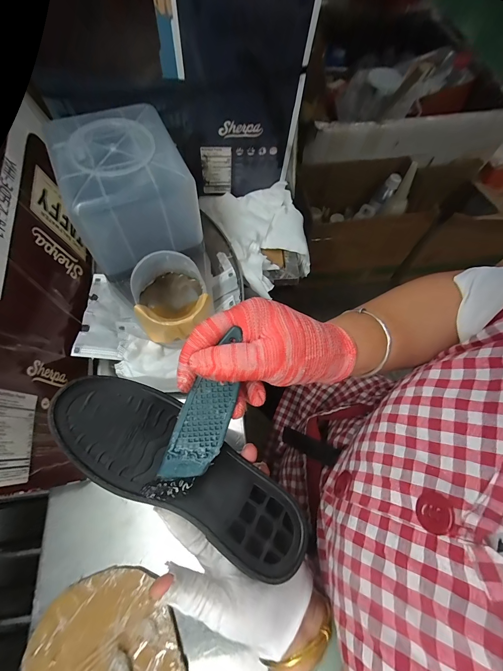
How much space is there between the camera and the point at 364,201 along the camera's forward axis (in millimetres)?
1316

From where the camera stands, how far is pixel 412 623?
165mm

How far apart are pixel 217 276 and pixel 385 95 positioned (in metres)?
1.274

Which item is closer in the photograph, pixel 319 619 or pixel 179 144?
pixel 319 619

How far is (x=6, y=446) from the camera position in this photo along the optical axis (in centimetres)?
25.3

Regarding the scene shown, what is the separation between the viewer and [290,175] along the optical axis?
477 mm

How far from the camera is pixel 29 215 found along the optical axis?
33.2cm

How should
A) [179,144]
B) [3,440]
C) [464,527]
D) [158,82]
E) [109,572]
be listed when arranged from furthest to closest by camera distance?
[179,144] → [158,82] → [109,572] → [3,440] → [464,527]

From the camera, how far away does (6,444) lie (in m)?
0.253

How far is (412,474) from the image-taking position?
0.209 meters

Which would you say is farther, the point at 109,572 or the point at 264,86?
the point at 264,86

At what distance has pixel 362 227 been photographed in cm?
97.2

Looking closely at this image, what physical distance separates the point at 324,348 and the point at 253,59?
1.151 ft

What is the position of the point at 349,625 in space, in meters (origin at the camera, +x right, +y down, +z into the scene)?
(0.065, 0.193, 0.193)

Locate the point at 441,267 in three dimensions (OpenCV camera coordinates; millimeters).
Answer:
(818, -291, 1241)

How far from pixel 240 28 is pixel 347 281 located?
969 mm

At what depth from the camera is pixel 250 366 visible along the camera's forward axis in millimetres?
187

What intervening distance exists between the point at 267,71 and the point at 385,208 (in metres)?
0.979

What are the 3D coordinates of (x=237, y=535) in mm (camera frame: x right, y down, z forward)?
(-10, 146, 210)

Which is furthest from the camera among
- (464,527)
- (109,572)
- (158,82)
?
(158,82)

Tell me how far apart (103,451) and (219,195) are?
0.435 meters

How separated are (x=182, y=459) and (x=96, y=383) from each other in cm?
9.4

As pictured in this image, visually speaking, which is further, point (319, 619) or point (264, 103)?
point (264, 103)
